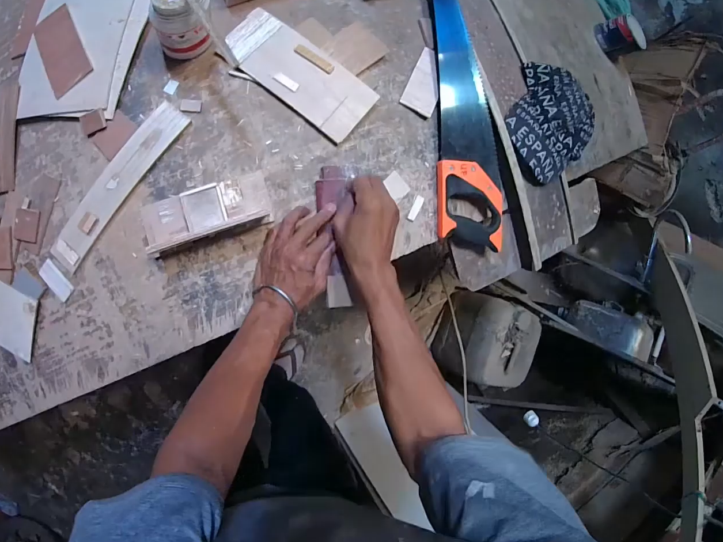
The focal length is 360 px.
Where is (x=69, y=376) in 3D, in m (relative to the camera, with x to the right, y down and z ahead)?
(-0.445, 0.162, 0.388)

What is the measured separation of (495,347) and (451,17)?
0.943 m

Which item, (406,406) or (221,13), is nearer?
(406,406)

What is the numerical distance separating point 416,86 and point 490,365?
2.919ft

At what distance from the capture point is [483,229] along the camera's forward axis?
558 millimetres

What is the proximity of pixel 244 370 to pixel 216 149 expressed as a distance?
294 mm

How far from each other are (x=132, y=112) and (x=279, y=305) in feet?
1.152

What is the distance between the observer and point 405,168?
0.530 m

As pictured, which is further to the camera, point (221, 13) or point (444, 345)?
point (444, 345)

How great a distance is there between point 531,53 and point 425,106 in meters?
0.354

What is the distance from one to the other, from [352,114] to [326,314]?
893 millimetres

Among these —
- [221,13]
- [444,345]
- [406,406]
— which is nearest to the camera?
[406,406]

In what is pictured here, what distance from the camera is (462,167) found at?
525mm

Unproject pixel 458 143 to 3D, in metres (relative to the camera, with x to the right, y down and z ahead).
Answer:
(0.158, -0.203, 0.527)

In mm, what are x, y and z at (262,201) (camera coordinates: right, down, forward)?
(-133, -94, 458)

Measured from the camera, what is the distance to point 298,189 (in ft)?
1.575

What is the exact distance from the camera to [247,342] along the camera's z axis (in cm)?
38.2

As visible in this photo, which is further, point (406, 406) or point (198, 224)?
point (198, 224)

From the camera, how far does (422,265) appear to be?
130.1 centimetres

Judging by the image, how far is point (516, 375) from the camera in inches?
44.23

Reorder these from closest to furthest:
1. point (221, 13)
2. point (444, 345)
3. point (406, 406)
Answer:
point (406, 406) < point (221, 13) < point (444, 345)

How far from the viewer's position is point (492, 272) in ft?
2.040

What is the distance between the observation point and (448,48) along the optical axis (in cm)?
49.3
